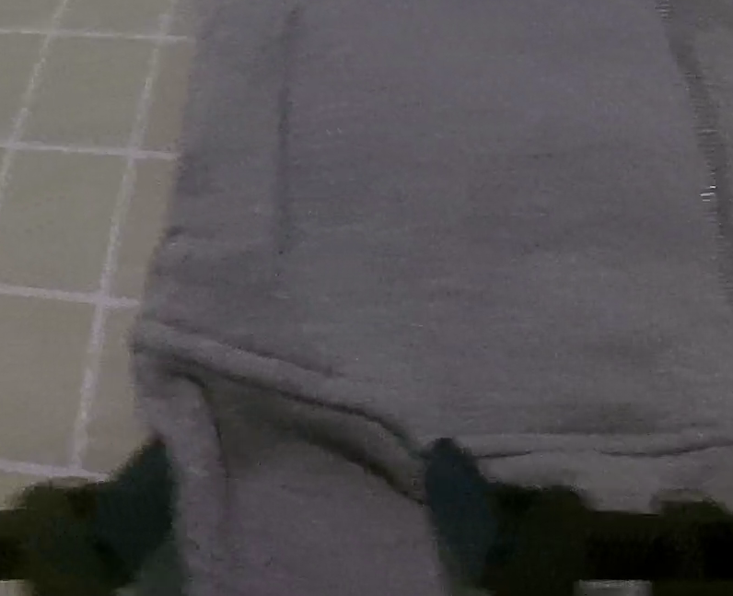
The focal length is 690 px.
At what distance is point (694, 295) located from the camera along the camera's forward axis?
0.191 meters

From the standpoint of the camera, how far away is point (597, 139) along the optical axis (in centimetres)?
20.4

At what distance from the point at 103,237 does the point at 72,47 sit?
2.64 inches

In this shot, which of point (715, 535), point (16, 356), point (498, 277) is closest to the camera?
point (715, 535)

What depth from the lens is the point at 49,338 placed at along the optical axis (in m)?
0.154

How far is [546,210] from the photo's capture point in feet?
0.628

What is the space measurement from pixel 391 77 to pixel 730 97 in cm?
13.8

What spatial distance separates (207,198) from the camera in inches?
6.71

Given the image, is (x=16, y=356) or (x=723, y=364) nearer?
(x=16, y=356)

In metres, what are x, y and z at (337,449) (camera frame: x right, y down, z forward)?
(-0.007, 0.036, 0.160)

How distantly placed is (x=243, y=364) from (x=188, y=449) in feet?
0.079

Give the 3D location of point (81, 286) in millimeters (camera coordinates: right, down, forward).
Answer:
(-71, -2, 160)

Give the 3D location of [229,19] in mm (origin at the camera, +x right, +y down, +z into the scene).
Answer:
(-41, -86, 194)

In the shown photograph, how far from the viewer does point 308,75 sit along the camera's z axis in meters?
0.192

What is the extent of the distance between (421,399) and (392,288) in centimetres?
3.0

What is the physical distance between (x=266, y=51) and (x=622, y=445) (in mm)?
151

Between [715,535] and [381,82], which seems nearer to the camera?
[715,535]

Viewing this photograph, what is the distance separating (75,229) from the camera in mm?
165

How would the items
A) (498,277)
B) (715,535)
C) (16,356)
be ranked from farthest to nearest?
1. (498,277)
2. (16,356)
3. (715,535)

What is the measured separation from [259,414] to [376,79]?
103 mm

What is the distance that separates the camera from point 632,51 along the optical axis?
224 mm

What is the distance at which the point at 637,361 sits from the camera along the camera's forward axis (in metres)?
0.178
